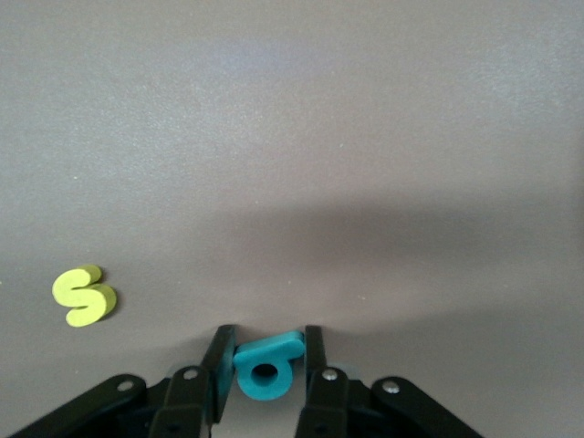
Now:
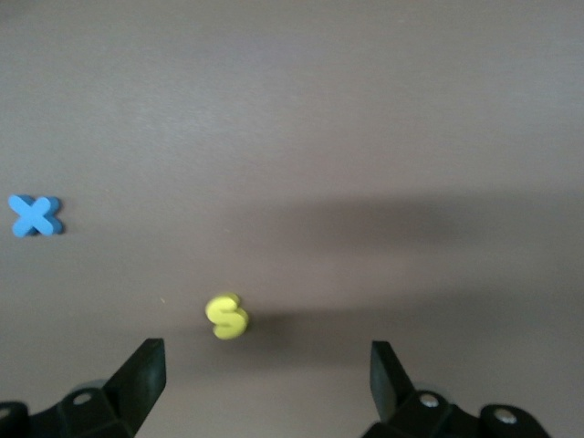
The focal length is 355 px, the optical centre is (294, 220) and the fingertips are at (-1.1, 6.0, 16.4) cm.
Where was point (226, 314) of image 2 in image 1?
[78, 291]
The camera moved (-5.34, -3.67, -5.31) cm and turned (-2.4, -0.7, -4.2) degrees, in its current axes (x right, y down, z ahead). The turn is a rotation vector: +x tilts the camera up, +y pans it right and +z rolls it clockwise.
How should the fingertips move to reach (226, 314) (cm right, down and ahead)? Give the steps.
Match in image 1: (78, 291)
Lens distortion: small
Without the rotation = (78, 291) rotated by (2.4, 0.7, 4.2) degrees = (81, 260)
Disparity in x = 81 - 226 = -145 px
Pixels from centre = 81 - 294 = -213 px
Depth = (focal length * move right - pixels from centre * move ahead) / disparity = (355 * (-5.34) - (-213) * (-5.31)) / (-145) = (-1895.7 - 1131.03) / (-145) = -3026.73 / (-145) = 20.9 cm
Right of the camera = (x - centre x) * depth / focal length = (226 - 294) * 20.9 / 355 = -4.0 cm
Down from the camera = (y - centre y) * depth / focal length = (314 - 220) * 20.9 / 355 = 5.5 cm
From the fingertips = (right, down, depth) - fingertips = (-4.0, 5.5, 20.9) - (-1.1, 6.0, 16.4) = (-2.9, -0.5, 4.5) cm
If I closed now, would that point be between the fingertips? no
